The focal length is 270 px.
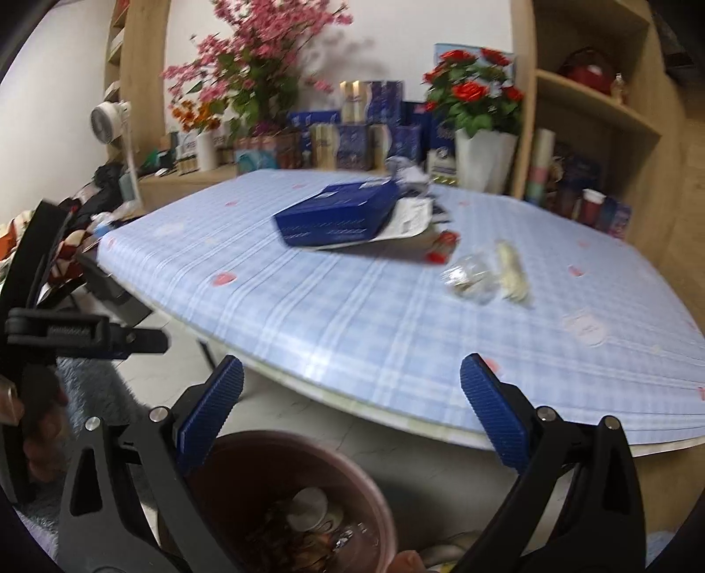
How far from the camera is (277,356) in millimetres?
203

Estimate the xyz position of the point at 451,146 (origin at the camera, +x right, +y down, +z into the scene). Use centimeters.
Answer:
(33.2, -46.2, 79.5)

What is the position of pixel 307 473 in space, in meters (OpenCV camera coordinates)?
(-0.064, 0.268, 0.309)

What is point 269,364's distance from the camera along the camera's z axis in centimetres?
20.4

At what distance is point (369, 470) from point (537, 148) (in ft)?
2.88

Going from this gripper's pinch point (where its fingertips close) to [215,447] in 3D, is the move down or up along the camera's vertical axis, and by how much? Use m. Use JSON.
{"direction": "down", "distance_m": 0.162}

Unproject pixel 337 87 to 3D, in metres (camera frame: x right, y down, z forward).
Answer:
(-0.060, -0.732, 0.830)

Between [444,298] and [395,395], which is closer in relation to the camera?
[395,395]

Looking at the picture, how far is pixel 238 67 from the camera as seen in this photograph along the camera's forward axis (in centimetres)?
80.9

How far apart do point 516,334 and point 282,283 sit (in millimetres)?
224

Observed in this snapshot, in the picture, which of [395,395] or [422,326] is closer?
[395,395]

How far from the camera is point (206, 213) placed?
451 millimetres

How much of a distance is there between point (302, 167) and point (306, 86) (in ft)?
1.32

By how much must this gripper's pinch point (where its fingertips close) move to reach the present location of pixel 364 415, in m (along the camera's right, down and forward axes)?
(0.007, 0.058, 0.047)

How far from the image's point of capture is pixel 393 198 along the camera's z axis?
1.011ft

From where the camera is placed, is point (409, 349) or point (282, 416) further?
point (282, 416)

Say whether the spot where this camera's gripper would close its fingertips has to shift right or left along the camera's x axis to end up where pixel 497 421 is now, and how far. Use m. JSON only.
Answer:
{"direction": "right", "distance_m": 0.047}

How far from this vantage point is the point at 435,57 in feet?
2.33

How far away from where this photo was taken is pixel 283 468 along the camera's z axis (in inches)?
12.01

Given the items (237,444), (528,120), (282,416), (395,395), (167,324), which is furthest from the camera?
(167,324)

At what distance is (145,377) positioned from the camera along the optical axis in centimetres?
66.5

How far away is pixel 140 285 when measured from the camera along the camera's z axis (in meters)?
0.29

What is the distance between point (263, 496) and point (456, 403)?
0.37 meters

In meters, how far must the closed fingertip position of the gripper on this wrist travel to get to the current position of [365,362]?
0.06

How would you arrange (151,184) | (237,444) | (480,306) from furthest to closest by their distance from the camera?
(151,184) > (237,444) > (480,306)

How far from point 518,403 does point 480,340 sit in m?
0.14

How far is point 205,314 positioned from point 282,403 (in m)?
0.52
